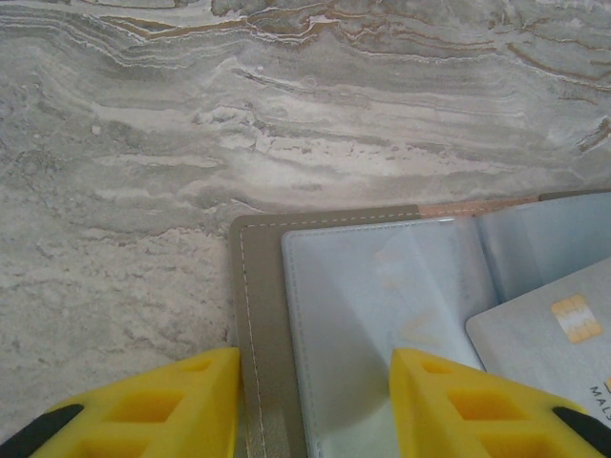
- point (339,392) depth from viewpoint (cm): 10
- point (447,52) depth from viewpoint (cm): 14
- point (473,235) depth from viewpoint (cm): 12
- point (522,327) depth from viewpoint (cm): 10
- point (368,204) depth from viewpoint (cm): 12
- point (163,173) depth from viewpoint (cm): 11
